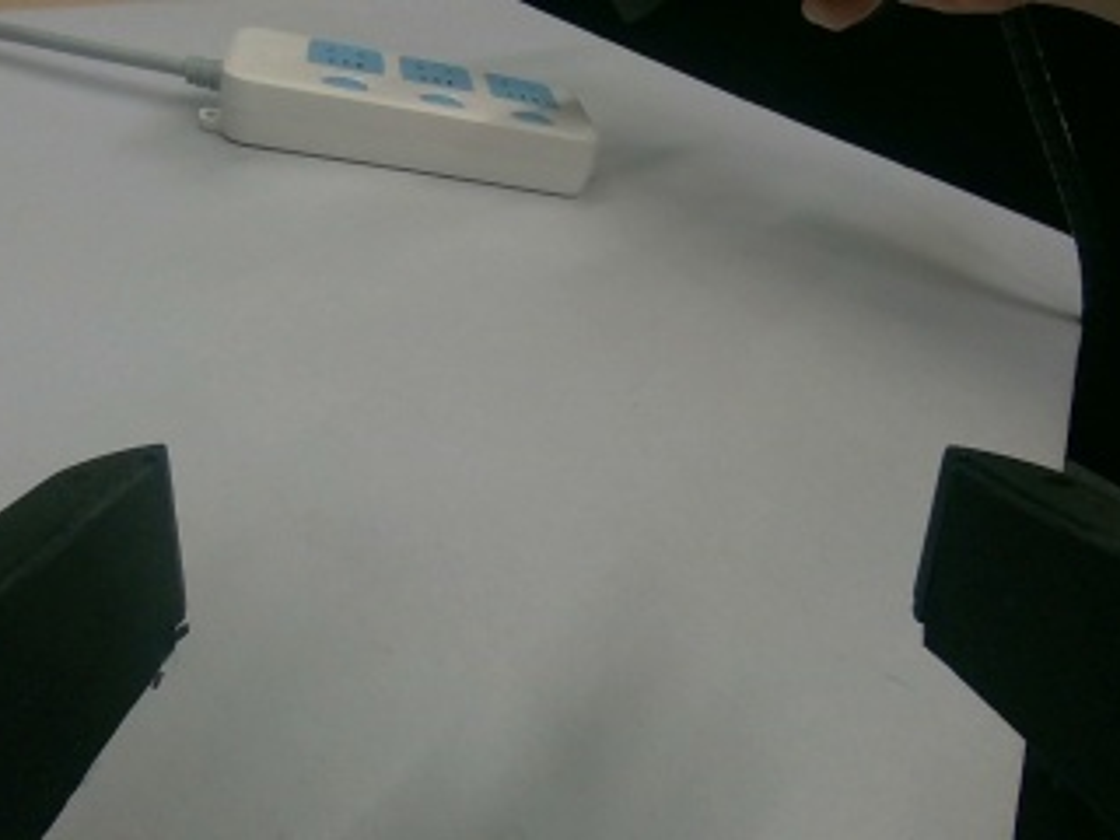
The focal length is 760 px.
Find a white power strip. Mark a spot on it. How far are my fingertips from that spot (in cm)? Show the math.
Where the fingertips would meet: pixel (544, 470), depth: about 11.4 cm
White power strip: pixel (341, 99), depth: about 31.3 cm
Forward = object depth - fingertip depth = 31.3 - 11.4 = 19.9 cm
Right of the fingertips: about -6.7 cm
Down from the fingertips: about -14.0 cm
Distance = sqrt(forward^2 + right^2 + down^2) = sqrt(19.9^2 + (-6.7)^2 + (-14.0)^2) = 25.2 cm
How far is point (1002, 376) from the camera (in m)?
0.32
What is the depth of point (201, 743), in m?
0.14
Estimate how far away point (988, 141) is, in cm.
51.9
